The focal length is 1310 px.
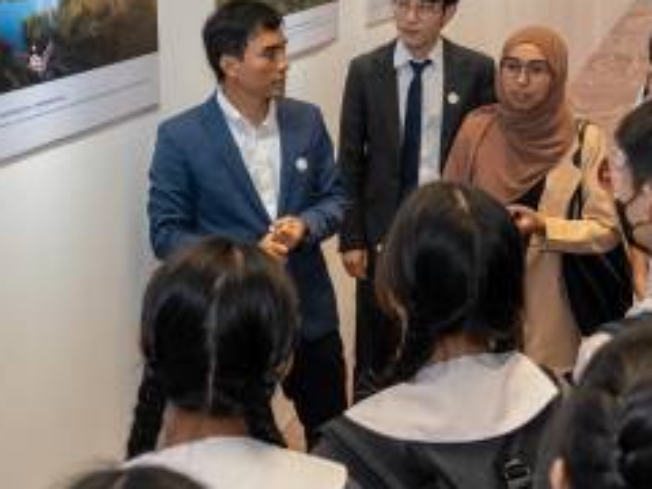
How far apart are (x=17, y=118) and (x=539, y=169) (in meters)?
1.72

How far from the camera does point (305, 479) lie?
2056mm

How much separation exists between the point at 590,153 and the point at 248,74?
1117mm

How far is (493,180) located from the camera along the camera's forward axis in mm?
4408

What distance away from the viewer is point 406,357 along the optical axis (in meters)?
2.42

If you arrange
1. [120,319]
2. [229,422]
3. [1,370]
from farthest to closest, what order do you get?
[120,319], [1,370], [229,422]

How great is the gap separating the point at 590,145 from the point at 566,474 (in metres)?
2.72

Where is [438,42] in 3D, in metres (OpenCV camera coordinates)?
(0.44, -0.78, 5.03)

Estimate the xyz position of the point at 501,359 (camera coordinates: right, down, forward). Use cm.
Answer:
(32, 21, 240)

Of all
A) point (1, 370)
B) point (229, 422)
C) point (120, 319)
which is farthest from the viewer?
point (120, 319)

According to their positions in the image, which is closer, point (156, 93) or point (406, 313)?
point (406, 313)

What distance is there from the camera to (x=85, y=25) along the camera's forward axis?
3.89m

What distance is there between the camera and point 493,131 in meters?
4.47

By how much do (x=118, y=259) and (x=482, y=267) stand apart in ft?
7.11

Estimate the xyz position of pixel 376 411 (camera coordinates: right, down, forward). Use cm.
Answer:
(9, 30, 232)

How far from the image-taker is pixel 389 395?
7.74 feet

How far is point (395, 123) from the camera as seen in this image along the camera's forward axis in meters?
4.95

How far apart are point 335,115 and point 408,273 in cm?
394

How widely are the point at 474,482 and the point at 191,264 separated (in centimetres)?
62

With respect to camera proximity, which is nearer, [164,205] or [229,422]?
[229,422]

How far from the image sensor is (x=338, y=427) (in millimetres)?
2337

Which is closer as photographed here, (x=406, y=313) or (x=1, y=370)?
(x=406, y=313)

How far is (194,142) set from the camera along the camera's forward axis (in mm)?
4082
